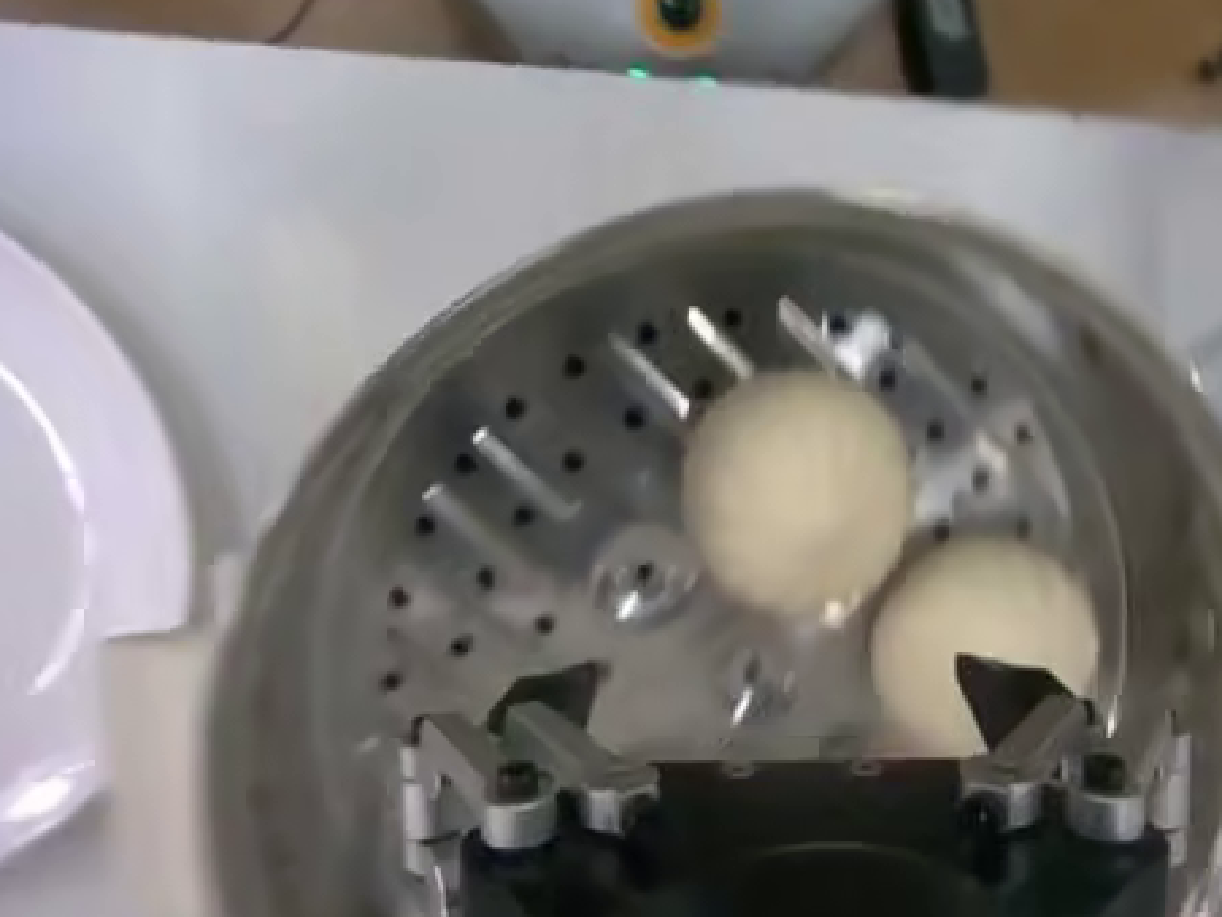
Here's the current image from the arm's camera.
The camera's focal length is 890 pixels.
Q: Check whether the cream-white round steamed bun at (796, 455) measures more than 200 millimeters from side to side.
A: Nope.
